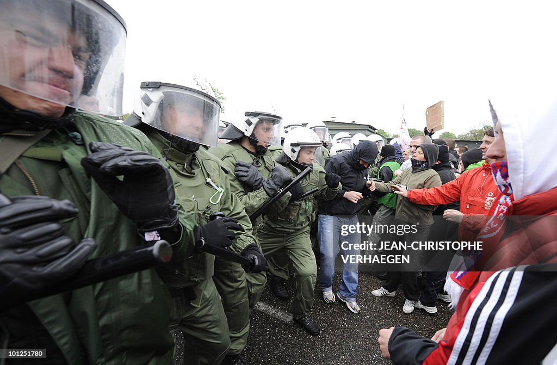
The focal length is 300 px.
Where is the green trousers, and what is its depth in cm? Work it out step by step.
Position in the image: (298, 263)
Opposite edges: (265, 226), (308, 315)
Apparent span = √((308 − 265)² + (315 − 226)²) = 99 px
True span ≈ 61.3 cm
Distance = focal length × true span ÷ apparent span = 300 × 61.3 ÷ 99 = 185.8 cm
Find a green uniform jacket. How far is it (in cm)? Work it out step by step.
Position in the image: (201, 205)
Opposite edges: (194, 153), (199, 297)
Apparent span = √((199 − 194)² + (297 − 153)²) = 144 px
True span ≈ 59.4 cm
Distance = focal length × true span ÷ apparent span = 300 × 59.4 ÷ 144 = 123.8 cm
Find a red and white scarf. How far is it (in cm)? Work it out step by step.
Position in the image: (484, 234)
Opposite edges: (452, 307), (508, 166)
Apparent span = √((508 − 452)² + (307 − 166)²) = 152 px
True span ≈ 44.3 cm
Distance = focal length × true span ÷ apparent span = 300 × 44.3 ÷ 152 = 87.4 cm
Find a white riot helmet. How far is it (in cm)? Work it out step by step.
Position in the image: (179, 111)
Opposite edges: (136, 98), (218, 122)
Apparent span = √((218 − 136)² + (122 − 98)²) = 85 px
True span ≈ 34.5 cm
Distance = focal length × true span ÷ apparent span = 300 × 34.5 ÷ 85 = 121.8 cm
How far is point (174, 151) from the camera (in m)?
1.22
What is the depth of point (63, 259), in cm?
58.2
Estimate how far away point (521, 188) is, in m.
0.70
